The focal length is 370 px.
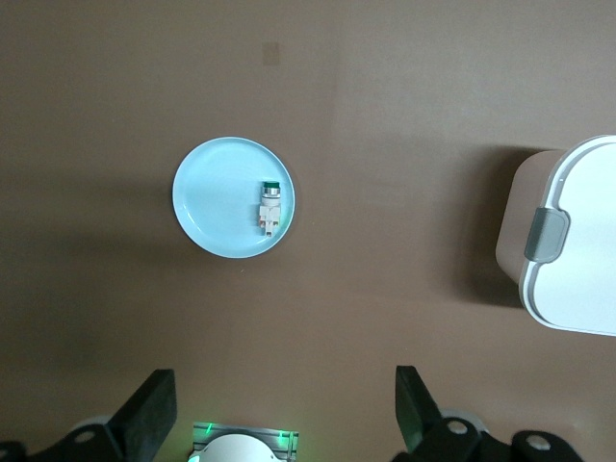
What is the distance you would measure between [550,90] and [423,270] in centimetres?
32.0

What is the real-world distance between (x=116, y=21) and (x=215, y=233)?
0.328 meters

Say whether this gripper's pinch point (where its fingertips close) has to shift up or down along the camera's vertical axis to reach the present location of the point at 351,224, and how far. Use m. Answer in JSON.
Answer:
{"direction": "up", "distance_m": 0.078}

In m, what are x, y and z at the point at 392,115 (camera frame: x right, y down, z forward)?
(0.118, -0.173, 0.544)

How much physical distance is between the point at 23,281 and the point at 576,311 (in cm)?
82.8

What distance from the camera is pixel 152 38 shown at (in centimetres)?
52.2

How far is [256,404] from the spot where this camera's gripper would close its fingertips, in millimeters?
581

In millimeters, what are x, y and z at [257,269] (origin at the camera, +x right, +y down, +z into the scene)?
(-88, 58, 611)

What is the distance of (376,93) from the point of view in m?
0.536

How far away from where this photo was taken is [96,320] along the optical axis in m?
0.640

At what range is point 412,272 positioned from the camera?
23.94 inches

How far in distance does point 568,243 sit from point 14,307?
84.5cm

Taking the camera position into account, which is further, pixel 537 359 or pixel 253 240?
pixel 537 359

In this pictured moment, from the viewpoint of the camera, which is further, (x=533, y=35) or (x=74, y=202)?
(x=74, y=202)

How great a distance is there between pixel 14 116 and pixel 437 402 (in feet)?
2.738

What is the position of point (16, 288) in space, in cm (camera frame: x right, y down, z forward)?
(-49.8, 9.1, 62.6)

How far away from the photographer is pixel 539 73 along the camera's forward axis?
1.725 ft

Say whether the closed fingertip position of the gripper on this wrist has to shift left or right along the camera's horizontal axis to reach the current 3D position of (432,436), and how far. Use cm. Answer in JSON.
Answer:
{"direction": "right", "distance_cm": 4.4}

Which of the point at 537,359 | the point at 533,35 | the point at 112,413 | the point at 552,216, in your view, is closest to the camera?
the point at 552,216

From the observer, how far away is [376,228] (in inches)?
23.21

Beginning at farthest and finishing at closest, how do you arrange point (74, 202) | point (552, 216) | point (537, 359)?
point (537, 359) → point (74, 202) → point (552, 216)

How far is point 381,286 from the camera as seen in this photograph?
24.23 inches

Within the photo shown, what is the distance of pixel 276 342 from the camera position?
64.6 cm

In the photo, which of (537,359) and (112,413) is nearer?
(537,359)

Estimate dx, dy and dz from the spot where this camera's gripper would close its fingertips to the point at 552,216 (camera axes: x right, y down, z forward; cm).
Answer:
(29.2, -8.4, 26.7)

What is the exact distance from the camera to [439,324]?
2.073 feet

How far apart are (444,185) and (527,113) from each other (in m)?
0.155
